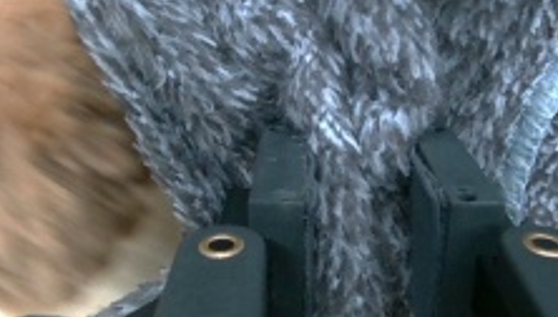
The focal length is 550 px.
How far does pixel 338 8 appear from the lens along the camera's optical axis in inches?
3.60

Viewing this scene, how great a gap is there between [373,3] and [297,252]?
4.3 cm

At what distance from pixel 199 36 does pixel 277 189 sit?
32mm

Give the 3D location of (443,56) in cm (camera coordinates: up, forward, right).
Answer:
(1.9, 9.7, 3.0)

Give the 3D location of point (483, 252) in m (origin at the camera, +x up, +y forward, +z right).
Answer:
(-0.013, 0.075, 0.028)

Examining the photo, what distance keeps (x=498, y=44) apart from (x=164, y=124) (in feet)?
0.20

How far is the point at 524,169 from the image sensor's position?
101 mm

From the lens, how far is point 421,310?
0.279 ft

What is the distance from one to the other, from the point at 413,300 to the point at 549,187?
0.04m

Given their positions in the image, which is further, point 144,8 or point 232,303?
point 144,8

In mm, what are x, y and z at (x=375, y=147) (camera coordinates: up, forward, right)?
(2, 90, 16)

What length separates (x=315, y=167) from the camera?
91mm

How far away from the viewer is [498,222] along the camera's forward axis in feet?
0.25

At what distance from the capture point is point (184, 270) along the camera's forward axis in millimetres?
68

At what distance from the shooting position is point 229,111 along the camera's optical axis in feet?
0.31

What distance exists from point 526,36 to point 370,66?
31mm

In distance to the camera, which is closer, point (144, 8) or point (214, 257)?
point (214, 257)

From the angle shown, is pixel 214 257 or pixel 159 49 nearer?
pixel 214 257

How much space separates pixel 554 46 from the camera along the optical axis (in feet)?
0.31

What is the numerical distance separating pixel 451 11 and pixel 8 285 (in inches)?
5.90

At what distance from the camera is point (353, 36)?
3.58 inches
